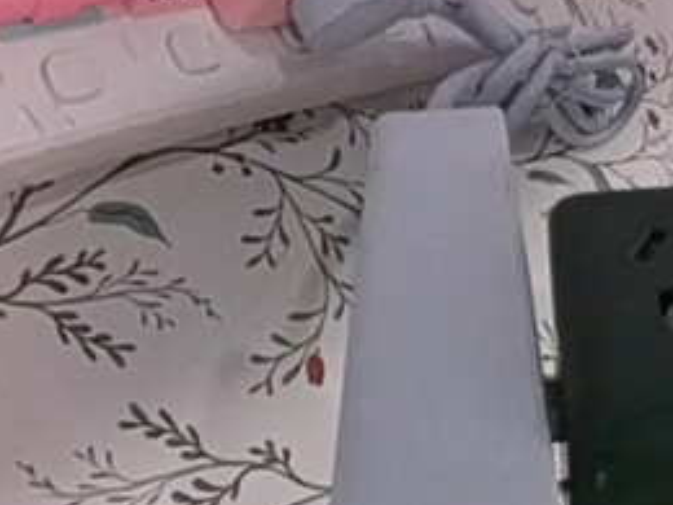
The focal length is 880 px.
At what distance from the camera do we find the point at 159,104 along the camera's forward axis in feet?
0.81

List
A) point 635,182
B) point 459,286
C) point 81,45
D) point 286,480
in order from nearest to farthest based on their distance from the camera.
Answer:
point 459,286, point 81,45, point 286,480, point 635,182

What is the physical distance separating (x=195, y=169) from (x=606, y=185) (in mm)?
209

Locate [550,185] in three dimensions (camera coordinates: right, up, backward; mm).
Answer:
(93, 30, -377)

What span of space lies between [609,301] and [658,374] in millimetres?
14

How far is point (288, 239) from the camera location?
29.3 centimetres

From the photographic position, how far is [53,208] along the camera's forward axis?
25.2 cm

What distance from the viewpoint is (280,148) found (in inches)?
11.99

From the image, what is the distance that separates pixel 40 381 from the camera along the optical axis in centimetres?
23.2

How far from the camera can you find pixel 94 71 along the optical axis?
239 millimetres

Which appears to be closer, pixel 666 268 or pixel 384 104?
pixel 666 268

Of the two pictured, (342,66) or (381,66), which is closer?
(342,66)

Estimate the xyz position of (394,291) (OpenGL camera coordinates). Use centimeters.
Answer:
(0.8, -0.6, -12.7)

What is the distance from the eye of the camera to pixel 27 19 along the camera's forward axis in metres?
0.23

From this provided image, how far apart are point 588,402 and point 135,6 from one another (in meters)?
0.20

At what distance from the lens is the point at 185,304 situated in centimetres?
26.5

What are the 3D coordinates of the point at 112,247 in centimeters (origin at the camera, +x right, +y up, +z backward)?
(-6.7, 0.2, -25.8)

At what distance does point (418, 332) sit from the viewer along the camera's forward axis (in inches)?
4.68

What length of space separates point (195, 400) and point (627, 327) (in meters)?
0.17

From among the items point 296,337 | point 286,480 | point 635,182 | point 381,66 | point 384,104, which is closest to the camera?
point 286,480

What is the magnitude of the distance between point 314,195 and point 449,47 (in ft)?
0.27

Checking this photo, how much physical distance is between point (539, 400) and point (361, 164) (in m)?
0.22

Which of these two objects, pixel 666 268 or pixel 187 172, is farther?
pixel 187 172
